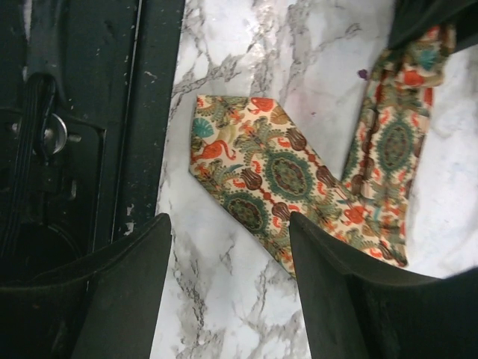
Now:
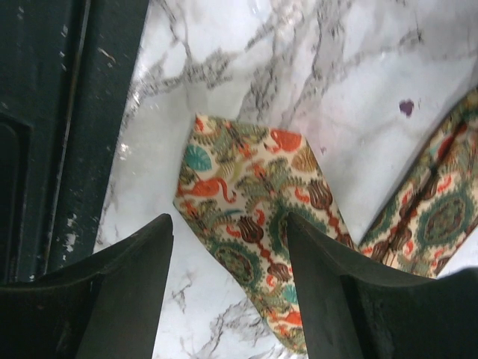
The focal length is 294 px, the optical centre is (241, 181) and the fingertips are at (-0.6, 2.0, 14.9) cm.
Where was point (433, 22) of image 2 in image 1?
[363, 16]
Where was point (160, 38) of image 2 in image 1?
[190, 53]
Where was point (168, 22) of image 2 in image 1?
[194, 42]
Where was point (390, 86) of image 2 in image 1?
[347, 61]
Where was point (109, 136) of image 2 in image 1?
[155, 134]
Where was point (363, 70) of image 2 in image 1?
[327, 54]
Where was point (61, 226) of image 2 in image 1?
[122, 218]
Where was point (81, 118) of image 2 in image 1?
[134, 124]
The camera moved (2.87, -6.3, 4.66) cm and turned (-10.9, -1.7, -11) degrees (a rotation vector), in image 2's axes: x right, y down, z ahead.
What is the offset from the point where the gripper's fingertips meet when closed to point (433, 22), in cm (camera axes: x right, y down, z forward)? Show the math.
Same point in image 1: (363, 16)
Lens distortion: small
Without the rotation = (363, 16) rotated by (10.9, 1.7, 11) degrees = (430, -37)
Disparity in y = -37 − 22 = -59 px
Pixels from centre = -37 − 181 = -218 px
Depth = (focal length × move down − pixels from centre × move ahead) ÷ disparity = (294 × (-6.3) − (-218) × 4.66) ÷ (-59) = (-1852.2 − (-1015.88)) ÷ (-59) = -836.32 ÷ (-59) = 14.2 cm
Right of the camera ≈ 9.5 cm
Down from the camera ≈ -7.8 cm
From the fingertips = (right, down, depth) − fingertips = (9.5, -7.8, 14.2) − (-0.6, 2.0, 14.9) = (10.1, -9.8, -0.7) cm
Between the fingers? no
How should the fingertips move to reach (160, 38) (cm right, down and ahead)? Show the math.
Same point in image 1: (190, 53)
Lens distortion: small
Without the rotation = (190, 53) rotated by (10.9, 1.7, 11) degrees = (227, -27)
Disparity in x = 227 − 160 = 67 px
Pixels from centre = 227 − 241 = -14 px
Depth = (focal length × move right − pixels from centre × move ahead) ÷ disparity = (294 × 2.87 − (-14) × 4.66) ÷ 67 = (843.78 − (-65.24)) ÷ 67 = 909.02 ÷ 67 = 13.6 cm
Right of the camera = (x − centre x) × depth ÷ focal length = (160 − 241) × 13.6 ÷ 294 = -3.7 cm
Down from the camera = (y − centre y) × depth ÷ focal length = (38 − 181) × 13.6 ÷ 294 = -6.6 cm
From the fingertips = (right, down, depth) − fingertips = (-3.7, -6.6, 13.6) − (-0.6, 2.0, 14.9) = (-3.1, -8.6, -1.3) cm
Between the fingers? no
